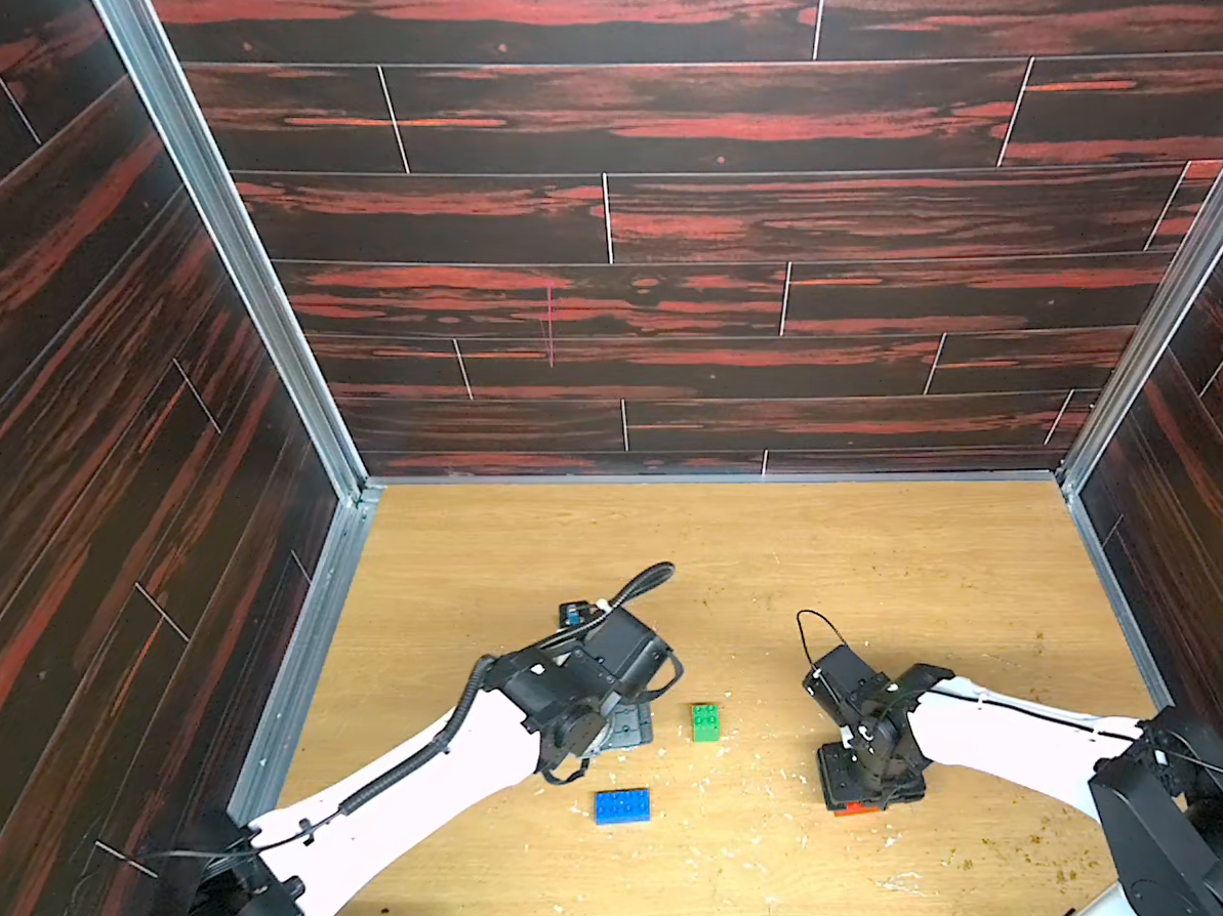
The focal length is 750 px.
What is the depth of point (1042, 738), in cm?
53.4
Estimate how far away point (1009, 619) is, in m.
1.056
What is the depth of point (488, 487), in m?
1.226
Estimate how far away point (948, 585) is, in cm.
109.3
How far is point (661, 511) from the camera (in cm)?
118.0
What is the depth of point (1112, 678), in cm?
99.7
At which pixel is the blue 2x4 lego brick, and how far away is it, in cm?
(627, 806), 86.9 cm
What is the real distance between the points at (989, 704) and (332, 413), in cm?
101.2
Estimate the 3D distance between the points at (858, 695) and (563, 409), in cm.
63.8
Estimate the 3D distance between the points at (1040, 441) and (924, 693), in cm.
74.5
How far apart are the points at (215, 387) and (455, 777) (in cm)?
67.9
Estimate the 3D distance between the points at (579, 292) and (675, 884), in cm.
73.2
